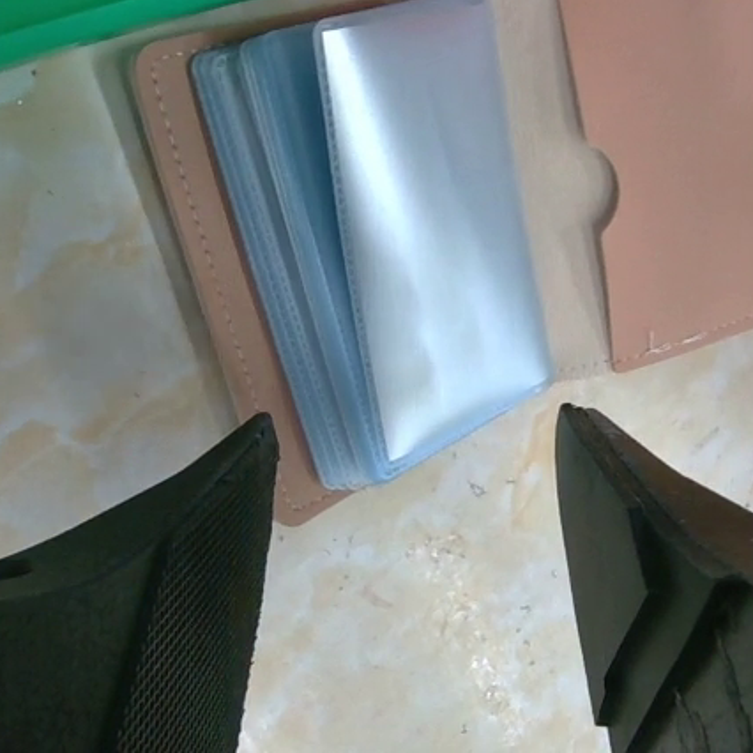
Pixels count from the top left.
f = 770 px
how far do the fingers have to go forward to get to the card holder near (647, 27)
A) 0.252 metres
B) 0.049 metres
C) 0.085 metres
D) 0.146 metres
-> C
Sideways move to line up with the card holder near (647, 27), please.
A) left by 0.051 metres
B) right by 0.051 metres
-> B
